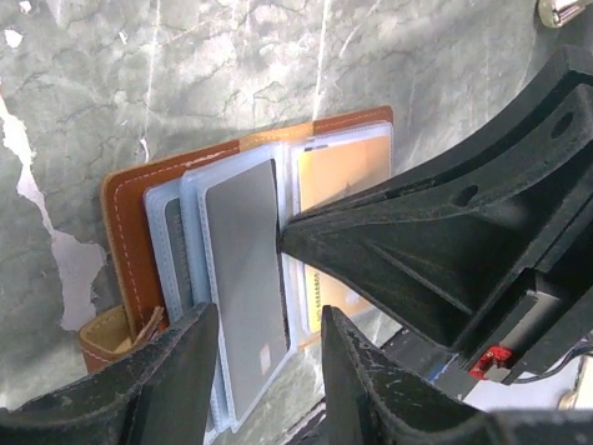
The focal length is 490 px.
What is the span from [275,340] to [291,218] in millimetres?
52

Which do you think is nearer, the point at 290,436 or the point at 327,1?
the point at 327,1

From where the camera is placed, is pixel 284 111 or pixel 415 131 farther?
pixel 415 131

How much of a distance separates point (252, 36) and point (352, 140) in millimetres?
63

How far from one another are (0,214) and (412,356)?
0.267 m

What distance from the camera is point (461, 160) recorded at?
0.551ft

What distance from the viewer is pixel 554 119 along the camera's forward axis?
0.136 metres

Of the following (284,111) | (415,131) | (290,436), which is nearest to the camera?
(284,111)

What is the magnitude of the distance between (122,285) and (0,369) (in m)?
0.042

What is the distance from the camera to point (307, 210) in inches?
8.16

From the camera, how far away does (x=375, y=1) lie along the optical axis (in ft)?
0.751

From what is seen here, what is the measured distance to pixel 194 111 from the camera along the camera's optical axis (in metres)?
0.170

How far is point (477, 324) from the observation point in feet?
0.559

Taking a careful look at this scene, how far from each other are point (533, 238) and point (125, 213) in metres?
0.120

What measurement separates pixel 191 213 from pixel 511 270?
0.332 feet

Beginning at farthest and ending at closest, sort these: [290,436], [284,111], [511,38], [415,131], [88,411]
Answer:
[511,38]
[415,131]
[290,436]
[284,111]
[88,411]

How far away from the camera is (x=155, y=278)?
15.3 cm

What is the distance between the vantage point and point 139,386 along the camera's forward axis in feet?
0.276

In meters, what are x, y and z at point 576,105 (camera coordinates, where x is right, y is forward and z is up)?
(0.072, 0.129, 0.030)

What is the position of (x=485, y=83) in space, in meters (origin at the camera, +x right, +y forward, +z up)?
(0.122, 0.325, 0.090)

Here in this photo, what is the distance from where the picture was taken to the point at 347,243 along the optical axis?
0.187 meters

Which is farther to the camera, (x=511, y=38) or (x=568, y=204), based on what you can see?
(x=511, y=38)

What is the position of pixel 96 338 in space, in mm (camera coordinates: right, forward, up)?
(-62, 147, -36)
